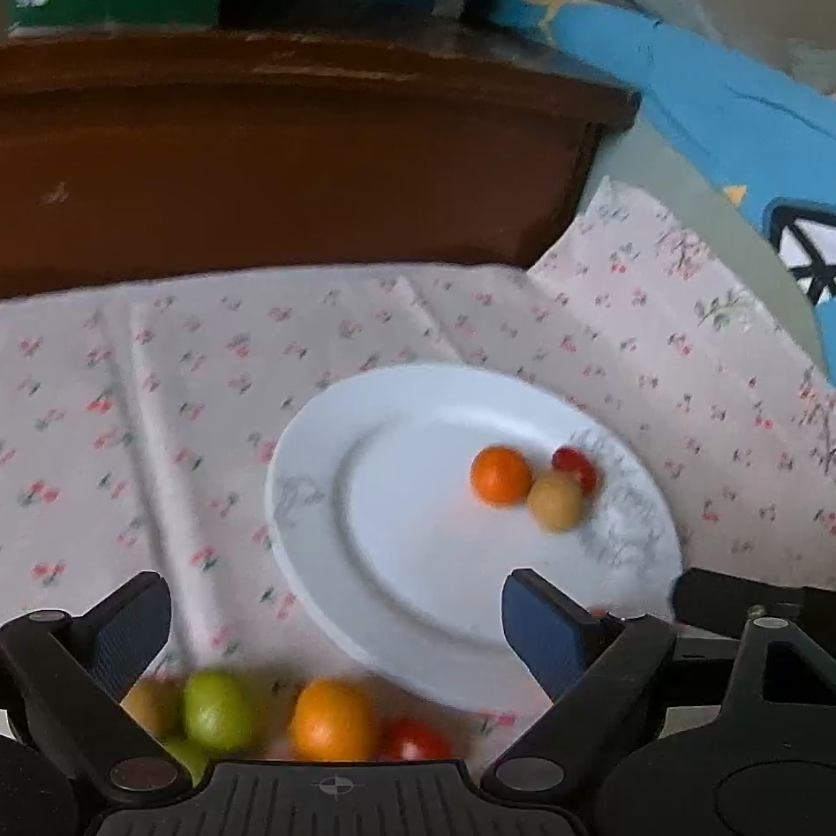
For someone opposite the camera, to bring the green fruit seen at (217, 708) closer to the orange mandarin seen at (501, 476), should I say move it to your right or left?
Left.
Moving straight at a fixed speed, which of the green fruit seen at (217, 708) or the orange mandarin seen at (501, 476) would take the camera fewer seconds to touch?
The green fruit.
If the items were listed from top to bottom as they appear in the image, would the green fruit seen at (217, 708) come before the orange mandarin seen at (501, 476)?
No.
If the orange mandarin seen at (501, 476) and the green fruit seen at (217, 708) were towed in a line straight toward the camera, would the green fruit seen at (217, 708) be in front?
Yes.
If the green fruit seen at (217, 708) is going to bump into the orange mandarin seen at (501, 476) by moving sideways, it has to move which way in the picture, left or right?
Right.
